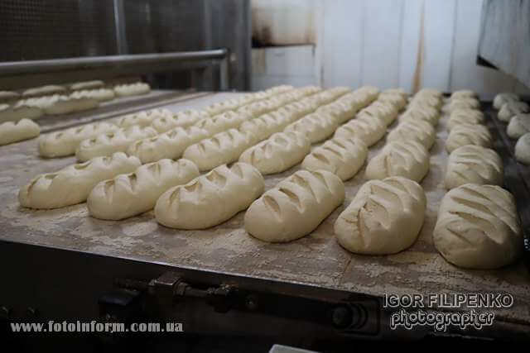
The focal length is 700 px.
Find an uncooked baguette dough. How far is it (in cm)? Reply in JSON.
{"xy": [74, 182], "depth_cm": 118.2}
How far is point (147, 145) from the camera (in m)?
1.404
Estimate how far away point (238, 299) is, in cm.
91.8
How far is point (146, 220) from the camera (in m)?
1.115
